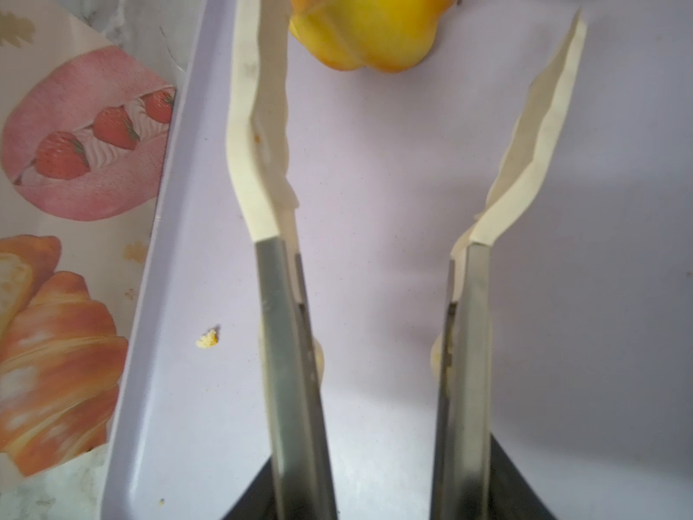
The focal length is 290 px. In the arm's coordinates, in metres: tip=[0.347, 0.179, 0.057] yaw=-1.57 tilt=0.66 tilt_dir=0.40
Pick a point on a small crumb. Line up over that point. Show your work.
Small crumb: at (208, 338)
Going straight down, the gripper lands at: (409, 389)
Offset right in the picture ≈ -0.110 m
Offset up in the picture ≈ 0.018 m
Picture right, in the arm's axes = (cos(yaw), sin(yaw)) = (cos(-1.57), sin(-1.57)) = (0.001, -1.000)
Picture up, in the arm's axes = (-sin(yaw), cos(yaw)) = (1.000, 0.001)
Move = offset right × picture right + offset up × picture up = -0.110 × (0.001, -1.000) + 0.018 × (1.000, 0.001) = (0.018, 0.110) m
New position = tip + move = (0.347, 0.179) + (0.018, 0.110) = (0.365, 0.289) m
Distance to move = √(0.018² + 0.110²) = 0.111 m
Lined up before moving (within 0.02 m)? 0.111 ≥ 0.02, so no
